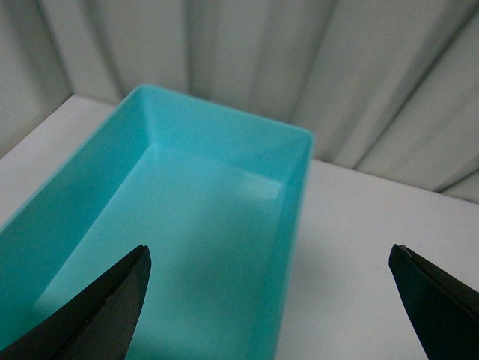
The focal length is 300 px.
How much more must the gripper move forward for its fingers to be level with the turquoise bin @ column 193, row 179? Reply in plain English.
Answer:
11.8 inches more.
Is the turquoise bin leftwards compared to the claw?
Answer:
yes
